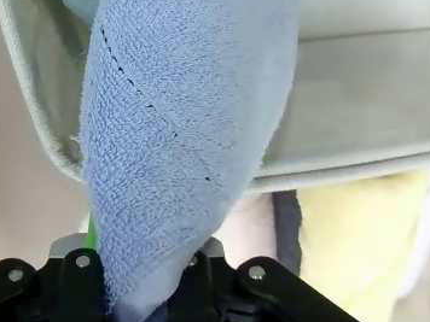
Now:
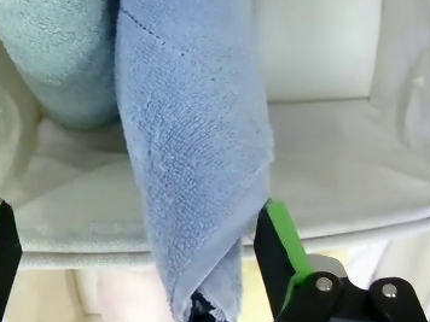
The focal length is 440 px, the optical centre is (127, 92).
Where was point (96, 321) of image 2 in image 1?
hidden
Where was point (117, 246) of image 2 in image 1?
hidden
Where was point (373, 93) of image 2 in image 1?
out of view
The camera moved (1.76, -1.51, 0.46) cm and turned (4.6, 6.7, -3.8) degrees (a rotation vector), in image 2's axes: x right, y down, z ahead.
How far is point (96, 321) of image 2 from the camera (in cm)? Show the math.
Match in image 1: hidden, so can't triangulate
Estimated depth ≈ 40.3 cm
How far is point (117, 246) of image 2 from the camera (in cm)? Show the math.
Match in image 1: hidden, so can't triangulate
Estimated depth ≈ 20.2 cm
